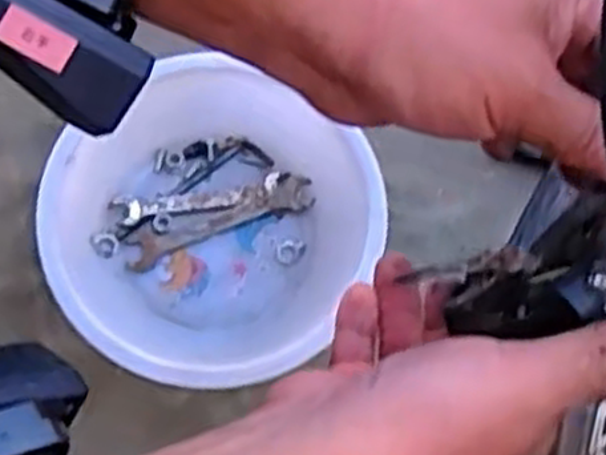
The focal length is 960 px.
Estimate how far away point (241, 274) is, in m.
0.704
